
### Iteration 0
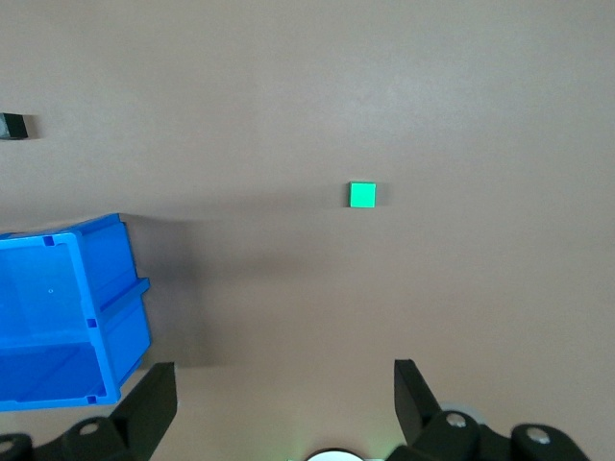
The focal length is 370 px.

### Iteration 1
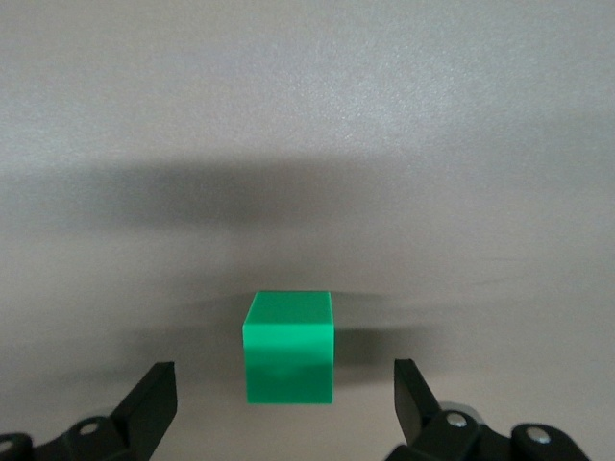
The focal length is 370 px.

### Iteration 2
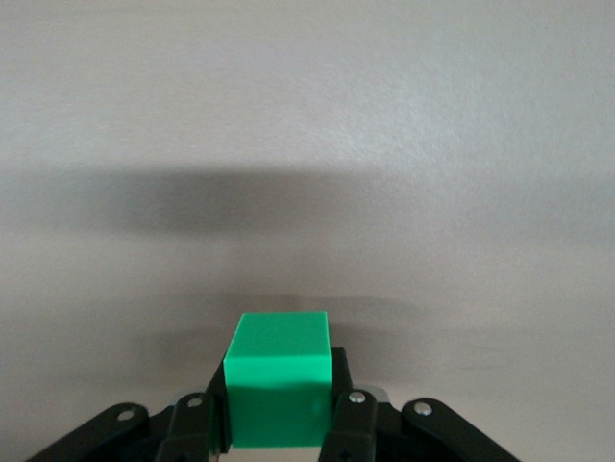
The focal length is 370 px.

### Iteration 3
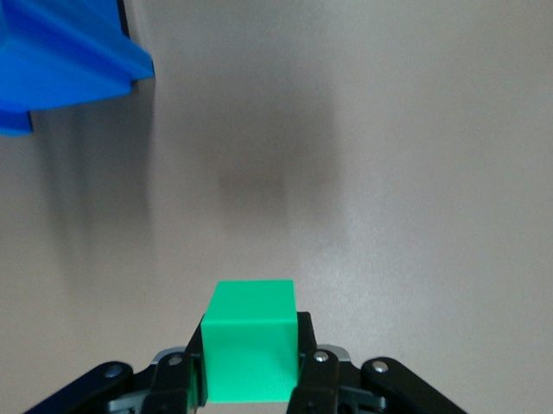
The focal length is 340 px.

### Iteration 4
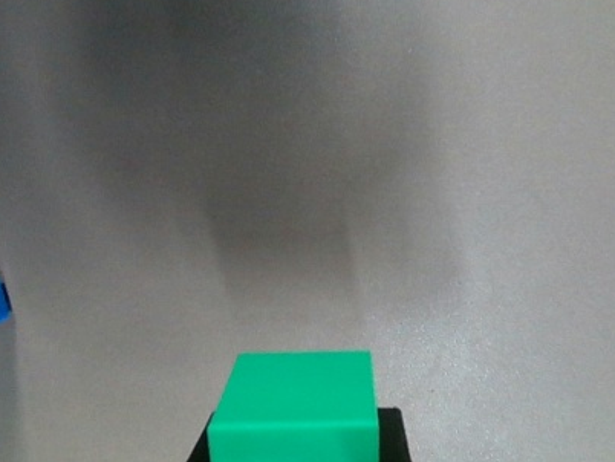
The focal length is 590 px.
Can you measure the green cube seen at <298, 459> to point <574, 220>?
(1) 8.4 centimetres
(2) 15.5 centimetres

2

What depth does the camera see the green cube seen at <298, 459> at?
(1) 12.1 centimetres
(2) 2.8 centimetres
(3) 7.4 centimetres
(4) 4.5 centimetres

1

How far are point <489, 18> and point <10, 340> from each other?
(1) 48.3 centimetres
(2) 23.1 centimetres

2

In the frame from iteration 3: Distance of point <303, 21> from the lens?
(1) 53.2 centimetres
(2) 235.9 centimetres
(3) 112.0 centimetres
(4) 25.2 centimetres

4

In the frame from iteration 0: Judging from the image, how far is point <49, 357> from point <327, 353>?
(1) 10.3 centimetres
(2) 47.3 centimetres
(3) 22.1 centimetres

2

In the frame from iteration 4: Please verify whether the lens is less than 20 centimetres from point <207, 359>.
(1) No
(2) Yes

1

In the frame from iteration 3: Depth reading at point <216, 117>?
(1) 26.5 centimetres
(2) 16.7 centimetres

1

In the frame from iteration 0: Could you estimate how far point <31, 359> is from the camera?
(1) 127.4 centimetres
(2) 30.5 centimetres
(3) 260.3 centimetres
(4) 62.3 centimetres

4

